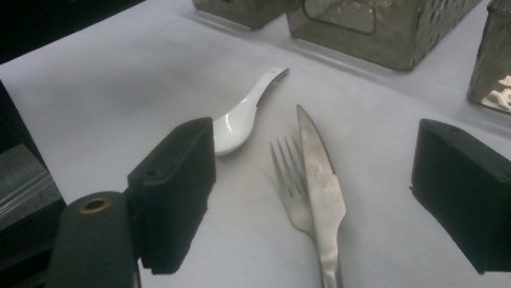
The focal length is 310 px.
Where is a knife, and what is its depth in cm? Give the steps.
Position in the image: (322, 185)
Endpoints: (309, 197), (341, 193)
Apparent size = sqrt((341 - 309)**2 + (197 - 193)**2) = 32 px
Actual size ~ 2.0 cm
Distance from the camera = focal length * actual size / apparent size = 310 * 2.0 / 32 = 19.4 cm
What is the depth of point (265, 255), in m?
0.184
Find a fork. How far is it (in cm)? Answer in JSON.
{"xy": [291, 175], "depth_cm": 22.3}
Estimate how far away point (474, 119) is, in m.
0.231
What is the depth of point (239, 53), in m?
0.358
